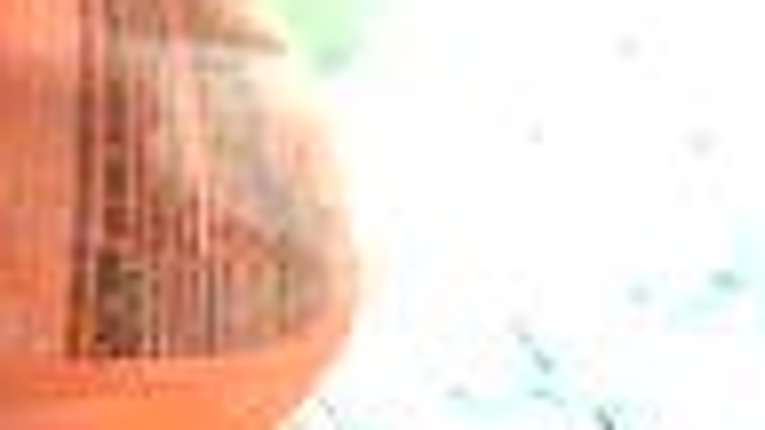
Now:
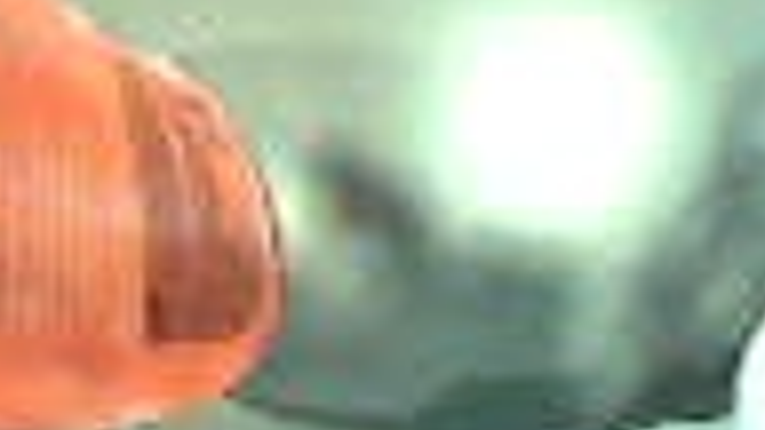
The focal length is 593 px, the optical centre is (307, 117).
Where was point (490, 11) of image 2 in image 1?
out of view
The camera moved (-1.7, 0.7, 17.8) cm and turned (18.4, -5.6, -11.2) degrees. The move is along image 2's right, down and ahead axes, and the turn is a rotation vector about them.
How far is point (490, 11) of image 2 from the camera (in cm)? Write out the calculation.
Match in image 1: out of view, so can't triangulate
Depth ≈ 16.0 cm
